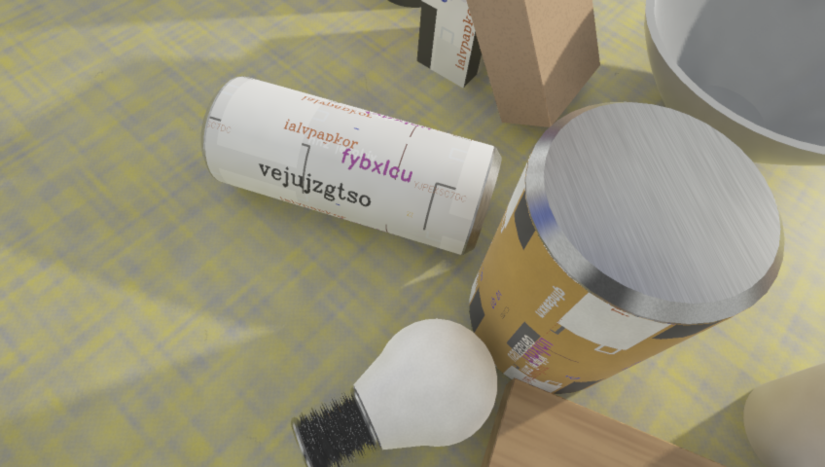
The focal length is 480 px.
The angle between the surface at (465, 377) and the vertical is 69 deg.
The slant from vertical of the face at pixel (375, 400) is 67 deg.
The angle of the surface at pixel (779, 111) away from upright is 44 deg.
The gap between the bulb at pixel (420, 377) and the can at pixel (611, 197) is 5 mm.
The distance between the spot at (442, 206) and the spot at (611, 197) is 84 mm.
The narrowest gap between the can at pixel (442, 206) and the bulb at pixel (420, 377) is 35 mm.
